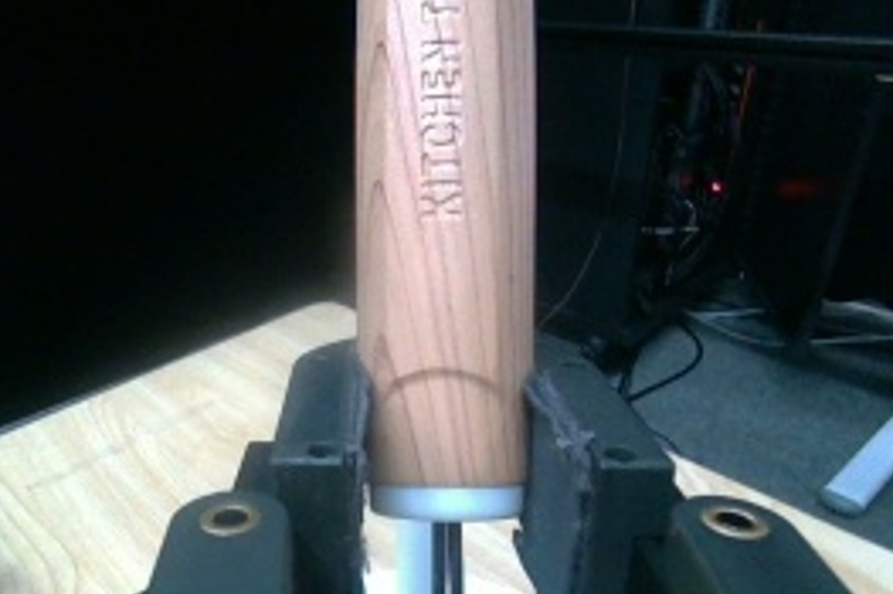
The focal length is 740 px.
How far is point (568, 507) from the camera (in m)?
0.081
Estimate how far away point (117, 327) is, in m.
1.246
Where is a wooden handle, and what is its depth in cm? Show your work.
Pixel: (443, 15)
Edges: (358, 227), (531, 227)
Span in pixels = 531 - 358 = 173 px
True span: about 2.3 cm
Distance = focal length * true span / span in pixels = 740 * 2.3 / 173 = 9.8 cm
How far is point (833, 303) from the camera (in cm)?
191.7
